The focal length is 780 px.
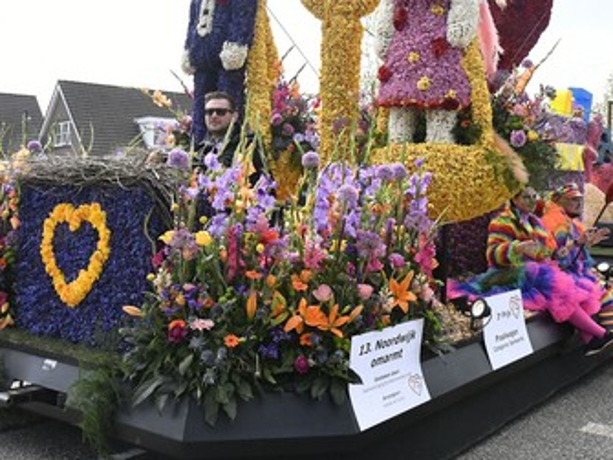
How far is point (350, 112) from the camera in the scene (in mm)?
5739

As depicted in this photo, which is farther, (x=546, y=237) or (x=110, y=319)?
(x=546, y=237)

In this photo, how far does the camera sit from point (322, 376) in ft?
9.05

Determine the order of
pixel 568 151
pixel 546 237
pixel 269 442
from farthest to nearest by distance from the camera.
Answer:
pixel 568 151
pixel 546 237
pixel 269 442

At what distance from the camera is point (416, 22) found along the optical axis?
4613 millimetres

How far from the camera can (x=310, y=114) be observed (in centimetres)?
609

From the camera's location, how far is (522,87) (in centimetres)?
501

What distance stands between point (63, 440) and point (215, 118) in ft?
6.70

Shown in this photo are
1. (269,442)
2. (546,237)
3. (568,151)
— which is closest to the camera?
(269,442)

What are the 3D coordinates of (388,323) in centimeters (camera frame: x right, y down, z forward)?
(31, 35, 298)

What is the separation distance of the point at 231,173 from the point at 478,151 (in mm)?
2158

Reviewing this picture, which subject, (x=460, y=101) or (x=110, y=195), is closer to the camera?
(x=110, y=195)

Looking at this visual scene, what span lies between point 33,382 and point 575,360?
2987 mm

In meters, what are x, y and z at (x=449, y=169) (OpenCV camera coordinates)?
(0.83, -0.35, 4.46)

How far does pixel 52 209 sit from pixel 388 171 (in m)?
1.46

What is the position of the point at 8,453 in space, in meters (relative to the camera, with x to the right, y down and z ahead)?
(-1.22, 0.91, 3.35)

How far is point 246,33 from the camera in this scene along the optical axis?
578cm

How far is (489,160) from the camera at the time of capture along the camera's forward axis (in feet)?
14.9

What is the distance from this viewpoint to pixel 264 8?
600 cm

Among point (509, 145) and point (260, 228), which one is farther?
point (509, 145)

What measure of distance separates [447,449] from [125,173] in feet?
5.68

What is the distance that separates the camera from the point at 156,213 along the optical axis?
2968 mm

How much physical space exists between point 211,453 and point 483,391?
1457mm
